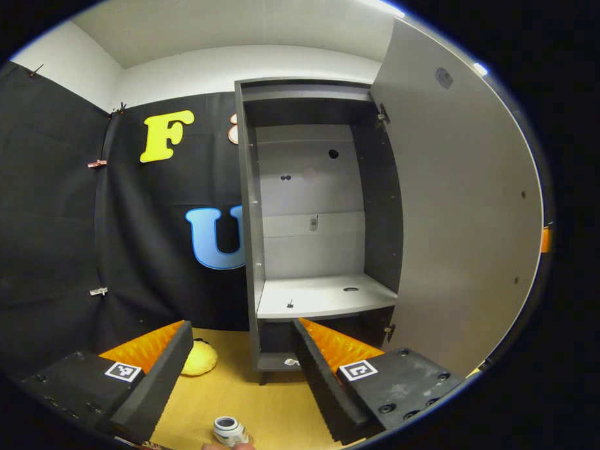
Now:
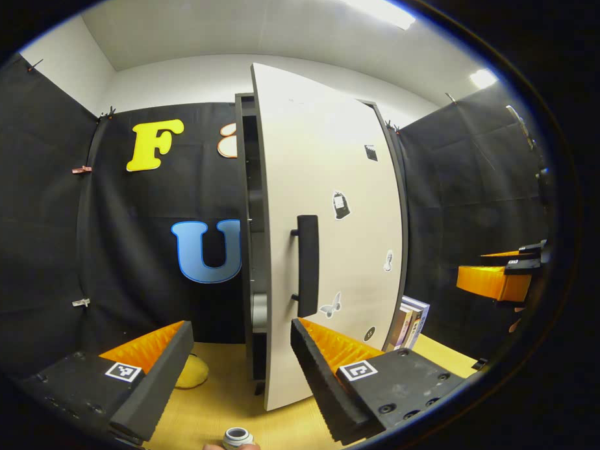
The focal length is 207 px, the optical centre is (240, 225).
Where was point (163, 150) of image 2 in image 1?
[175, 141]
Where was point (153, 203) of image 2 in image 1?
[168, 192]
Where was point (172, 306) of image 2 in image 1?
[187, 294]
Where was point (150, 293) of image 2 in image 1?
[166, 281]
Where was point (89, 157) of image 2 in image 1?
[103, 151]
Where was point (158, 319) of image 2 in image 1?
[173, 307]
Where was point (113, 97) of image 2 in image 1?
[123, 93]
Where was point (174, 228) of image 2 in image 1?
[188, 216]
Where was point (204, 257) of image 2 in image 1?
[218, 243]
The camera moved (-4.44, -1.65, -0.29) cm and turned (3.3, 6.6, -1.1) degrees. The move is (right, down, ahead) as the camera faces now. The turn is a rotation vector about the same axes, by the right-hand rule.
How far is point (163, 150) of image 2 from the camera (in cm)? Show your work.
Match in image 1: (175, 141)
Lens distortion: too large to triangulate
Depth by eye ≈ 90.5 cm
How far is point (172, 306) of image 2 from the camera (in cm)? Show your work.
Match in image 1: (187, 294)
Lens distortion: too large to triangulate
Depth by eye ≈ 85.3 cm
